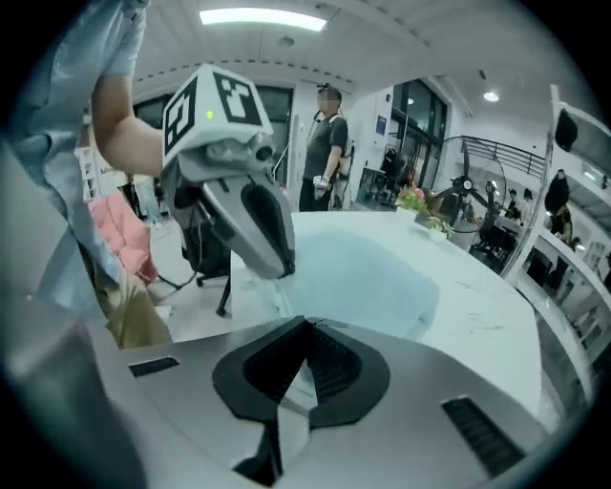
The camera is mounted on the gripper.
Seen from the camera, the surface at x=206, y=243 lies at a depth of 60.8 cm.
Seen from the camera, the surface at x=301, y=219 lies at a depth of 40.7 cm.
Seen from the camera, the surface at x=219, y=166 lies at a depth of 9.9 cm.
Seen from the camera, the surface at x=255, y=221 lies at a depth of 12.1 cm.
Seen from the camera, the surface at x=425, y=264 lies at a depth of 27.4 cm.
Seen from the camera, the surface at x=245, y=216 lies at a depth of 11.4 cm.
